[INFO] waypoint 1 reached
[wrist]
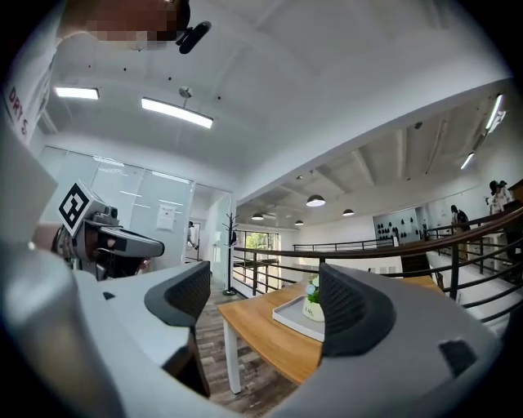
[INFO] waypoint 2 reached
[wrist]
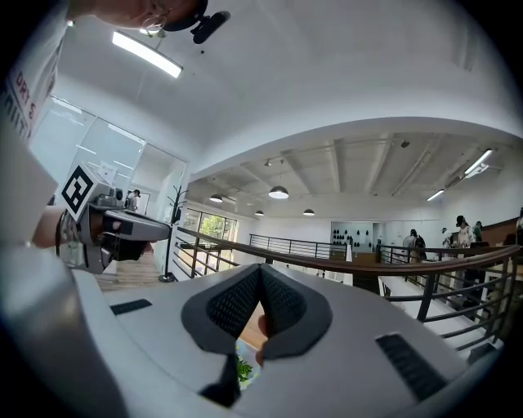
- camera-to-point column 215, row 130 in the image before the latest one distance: 2.68 meters
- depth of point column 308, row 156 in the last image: 3.83 meters
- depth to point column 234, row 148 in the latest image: 1.73 meters
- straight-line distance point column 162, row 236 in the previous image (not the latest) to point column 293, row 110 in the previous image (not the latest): 3.45 meters
